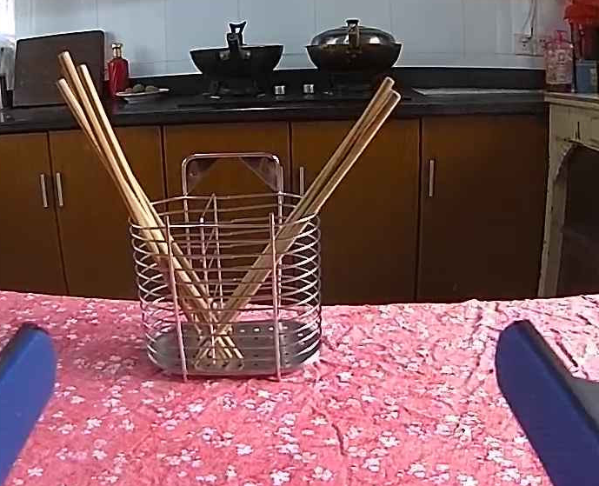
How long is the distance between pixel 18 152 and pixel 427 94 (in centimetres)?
140.2

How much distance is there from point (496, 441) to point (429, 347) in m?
0.143

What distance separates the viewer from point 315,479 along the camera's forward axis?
311 millimetres

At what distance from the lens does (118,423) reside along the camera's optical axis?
359 millimetres

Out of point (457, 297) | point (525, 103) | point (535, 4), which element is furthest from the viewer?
point (535, 4)

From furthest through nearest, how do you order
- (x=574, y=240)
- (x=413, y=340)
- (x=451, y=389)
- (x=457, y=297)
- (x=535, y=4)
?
(x=535, y=4), (x=457, y=297), (x=574, y=240), (x=413, y=340), (x=451, y=389)

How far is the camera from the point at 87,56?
1952 mm

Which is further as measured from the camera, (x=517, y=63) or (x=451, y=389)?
(x=517, y=63)

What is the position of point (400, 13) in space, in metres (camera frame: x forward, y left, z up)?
(1.929, -0.403, 0.888)

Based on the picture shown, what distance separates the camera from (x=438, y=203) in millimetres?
1570

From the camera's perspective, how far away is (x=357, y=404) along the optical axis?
39.0cm

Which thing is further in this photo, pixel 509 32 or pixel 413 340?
pixel 509 32

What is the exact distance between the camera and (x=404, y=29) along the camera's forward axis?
6.388ft

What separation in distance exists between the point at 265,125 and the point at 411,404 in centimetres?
122.7

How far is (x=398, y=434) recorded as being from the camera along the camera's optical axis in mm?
352

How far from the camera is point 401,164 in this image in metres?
1.535

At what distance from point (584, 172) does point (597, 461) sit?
1636 mm

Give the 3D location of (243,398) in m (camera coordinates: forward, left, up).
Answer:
(0.399, 0.042, -0.120)

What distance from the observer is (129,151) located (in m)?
1.540

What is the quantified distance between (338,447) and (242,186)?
128.2 centimetres

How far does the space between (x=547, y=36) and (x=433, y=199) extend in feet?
3.317

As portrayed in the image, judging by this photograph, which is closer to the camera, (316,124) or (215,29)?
(316,124)

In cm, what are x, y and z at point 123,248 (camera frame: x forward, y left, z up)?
(163.5, 55.5, -2.4)
